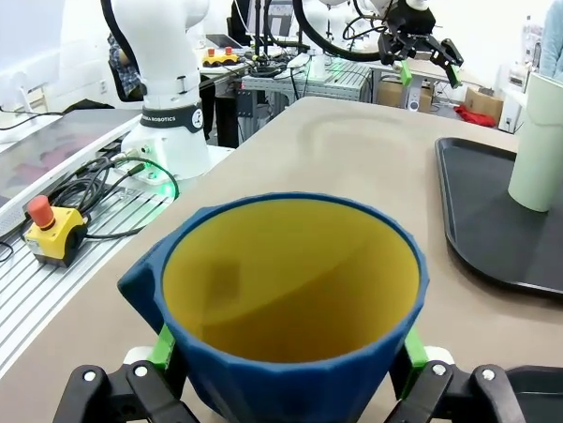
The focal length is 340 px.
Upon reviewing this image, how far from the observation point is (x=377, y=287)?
0.115m

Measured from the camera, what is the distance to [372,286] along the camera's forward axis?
11.7 centimetres

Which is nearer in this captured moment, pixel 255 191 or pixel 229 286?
pixel 229 286

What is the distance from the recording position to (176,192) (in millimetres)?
591

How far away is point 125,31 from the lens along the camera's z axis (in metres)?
0.465

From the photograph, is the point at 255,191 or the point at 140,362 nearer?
the point at 140,362

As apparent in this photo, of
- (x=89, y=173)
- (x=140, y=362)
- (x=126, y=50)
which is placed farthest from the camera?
(x=89, y=173)

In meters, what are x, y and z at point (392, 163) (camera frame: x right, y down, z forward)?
(0.146, -0.064, 0.431)

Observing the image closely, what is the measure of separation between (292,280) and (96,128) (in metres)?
0.858

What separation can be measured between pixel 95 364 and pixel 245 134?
5.742ft

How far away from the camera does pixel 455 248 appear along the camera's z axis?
261 millimetres

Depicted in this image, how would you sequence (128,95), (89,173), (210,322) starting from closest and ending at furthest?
(210,322), (89,173), (128,95)

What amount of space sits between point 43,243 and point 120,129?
429 millimetres

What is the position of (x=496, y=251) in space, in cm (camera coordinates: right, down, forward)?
(20.3, 3.8, 27.3)

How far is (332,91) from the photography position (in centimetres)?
148.4

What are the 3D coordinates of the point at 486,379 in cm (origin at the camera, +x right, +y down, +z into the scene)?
(5.9, 4.9, 7.7)

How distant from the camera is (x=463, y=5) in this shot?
3.342 metres

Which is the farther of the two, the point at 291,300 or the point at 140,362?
the point at 291,300

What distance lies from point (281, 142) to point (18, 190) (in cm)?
52.3

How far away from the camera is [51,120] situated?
890mm

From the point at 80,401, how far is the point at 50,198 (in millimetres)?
643

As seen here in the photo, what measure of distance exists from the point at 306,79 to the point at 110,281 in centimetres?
144.3

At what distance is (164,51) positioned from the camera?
1.655 ft
